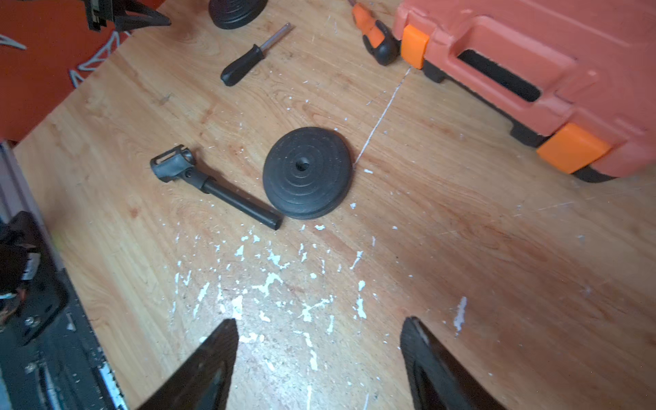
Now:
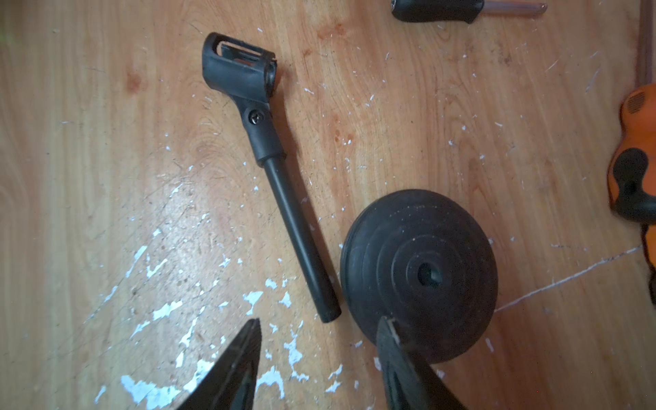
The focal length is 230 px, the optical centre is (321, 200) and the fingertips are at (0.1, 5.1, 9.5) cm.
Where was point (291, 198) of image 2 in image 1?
[230, 194]
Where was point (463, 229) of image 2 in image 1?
[307, 134]
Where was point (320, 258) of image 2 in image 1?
[260, 206]
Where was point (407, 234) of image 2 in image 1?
[282, 158]
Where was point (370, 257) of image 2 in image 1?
[273, 181]
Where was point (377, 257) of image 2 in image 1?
[276, 179]
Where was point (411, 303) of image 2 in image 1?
[304, 182]
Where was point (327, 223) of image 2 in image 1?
[254, 190]
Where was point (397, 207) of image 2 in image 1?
[272, 152]
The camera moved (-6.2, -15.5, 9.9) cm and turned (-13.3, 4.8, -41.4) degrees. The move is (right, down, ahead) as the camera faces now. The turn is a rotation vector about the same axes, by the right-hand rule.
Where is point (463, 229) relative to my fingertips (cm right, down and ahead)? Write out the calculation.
In image 1: (307, 134)
Lens distortion: small
Without the rotation = (307, 134) rotated by (13.3, -4.8, 41.4) degrees = (359, 77)
Shift in y = 77 - 229 = -152 px
Pixels from centre = 77 - 200 = -123 px
Depth = (focal length * move down - pixels from centre * move ahead) / shift = (230 * (-15.5) - (-123) * 9.9) / (-152) = (-3565 - (-1217.7)) / (-152) = -2347.3 / (-152) = 15.4 cm
Right of the camera ~ 9.6 cm
Down from the camera ~ 1.8 cm
Offset = (right, down, depth) - fingertips = (9.6, 1.8, 15.4) - (0.1, 5.1, 9.5) = (9.5, -3.3, 5.9) cm
Is that point where the fingertips would close? no
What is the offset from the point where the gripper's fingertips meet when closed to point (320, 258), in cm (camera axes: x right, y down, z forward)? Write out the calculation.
In image 1: (260, 206)
Lens distortion: small
Without the rotation = (260, 206) rotated by (13.3, -4.8, 41.4) degrees = (269, 104)
Shift in y = 104 - 258 = -154 px
Pixels from centre = 104 - 200 = -96 px
Depth = (focal length * move down - pixels from centre * move ahead) / shift = (230 * (-15.5) - (-96) * 9.9) / (-154) = (-3565 - (-950.4)) / (-154) = -2614.6 / (-154) = 17.0 cm
Right of the camera ~ 0.0 cm
Down from the camera ~ 4.0 cm
Offset = (right, down, depth) - fingertips = (0.0, 4.0, 17.0) - (0.1, 5.1, 9.5) = (-0.1, -1.1, 7.5) cm
Is that point where the fingertips would close? no
